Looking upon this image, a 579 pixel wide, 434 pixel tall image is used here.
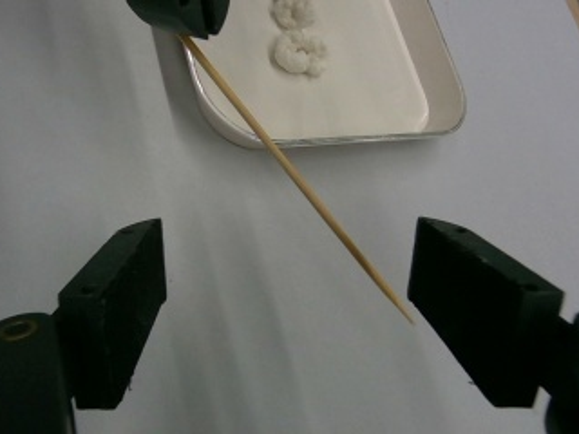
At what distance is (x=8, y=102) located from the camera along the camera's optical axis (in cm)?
12.0

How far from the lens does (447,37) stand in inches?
10.27

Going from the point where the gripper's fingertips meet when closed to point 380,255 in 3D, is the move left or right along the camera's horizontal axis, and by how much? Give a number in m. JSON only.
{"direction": "right", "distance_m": 0.041}

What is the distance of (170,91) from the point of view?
151 millimetres

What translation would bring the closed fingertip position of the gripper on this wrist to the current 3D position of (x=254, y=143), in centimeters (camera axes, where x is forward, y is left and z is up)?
(3.5, 1.2, 3.4)

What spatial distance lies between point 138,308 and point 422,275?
0.196 ft

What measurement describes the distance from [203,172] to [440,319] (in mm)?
98

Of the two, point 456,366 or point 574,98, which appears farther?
point 574,98

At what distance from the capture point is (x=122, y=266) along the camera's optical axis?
0.214 ft

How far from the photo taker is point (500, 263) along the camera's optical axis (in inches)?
2.73

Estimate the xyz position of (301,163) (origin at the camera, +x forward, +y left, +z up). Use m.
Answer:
(0.172, -0.005, 0.023)

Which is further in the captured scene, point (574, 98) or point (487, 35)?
point (574, 98)

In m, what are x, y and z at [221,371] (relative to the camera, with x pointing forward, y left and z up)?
(0.129, 0.023, -0.051)

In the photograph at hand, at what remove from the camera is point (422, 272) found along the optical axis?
0.09 m

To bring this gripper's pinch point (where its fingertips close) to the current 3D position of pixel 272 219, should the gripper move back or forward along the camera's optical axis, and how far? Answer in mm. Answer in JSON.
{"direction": "forward", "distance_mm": 44}

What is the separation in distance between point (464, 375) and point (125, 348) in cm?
16.5

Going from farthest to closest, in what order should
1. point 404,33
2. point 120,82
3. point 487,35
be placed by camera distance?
1. point 487,35
2. point 404,33
3. point 120,82

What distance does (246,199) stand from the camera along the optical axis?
0.504ft

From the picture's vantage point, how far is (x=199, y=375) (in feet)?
0.41

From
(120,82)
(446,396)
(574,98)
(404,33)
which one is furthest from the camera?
(574,98)

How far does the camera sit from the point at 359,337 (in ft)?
0.53

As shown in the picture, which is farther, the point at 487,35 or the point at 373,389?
the point at 487,35

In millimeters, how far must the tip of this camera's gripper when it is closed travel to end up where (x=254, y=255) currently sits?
38

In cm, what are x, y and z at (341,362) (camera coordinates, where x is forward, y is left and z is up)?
(15.3, -1.9, -5.6)

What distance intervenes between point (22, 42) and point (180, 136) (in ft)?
0.20

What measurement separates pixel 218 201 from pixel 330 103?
78 mm

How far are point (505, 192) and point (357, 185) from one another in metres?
0.11
